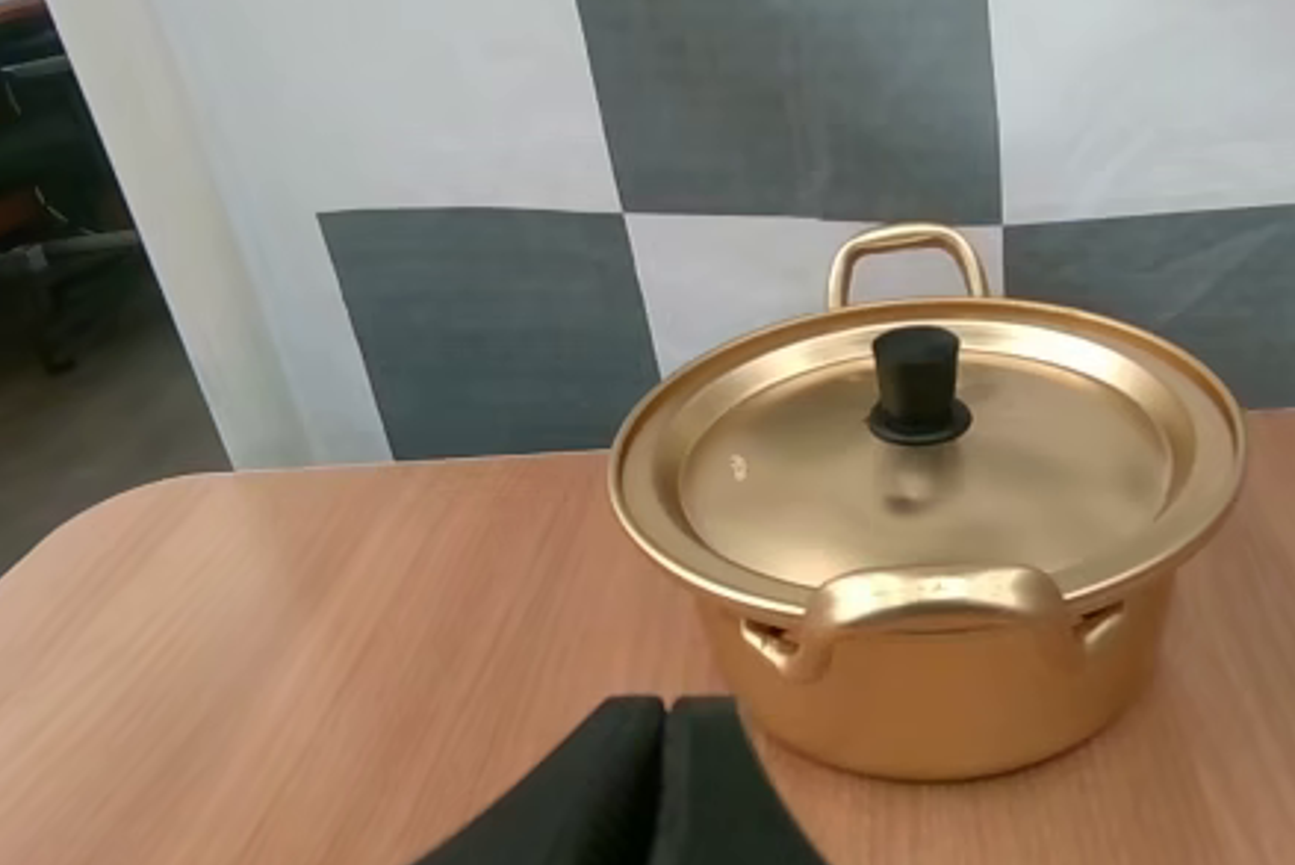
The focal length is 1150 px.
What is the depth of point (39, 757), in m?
0.35
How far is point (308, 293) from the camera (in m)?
0.54
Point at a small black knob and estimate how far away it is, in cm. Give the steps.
Pixel: (915, 385)
Endpoints: (920, 326), (920, 447)
Size in the image = 447 - 326 = 121 px
Physical size: about 3.2 cm
Depth = focal length * physical size / size in the image = 1150 * 3.2 / 121 = 30.4 cm
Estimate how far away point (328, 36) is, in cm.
47.8
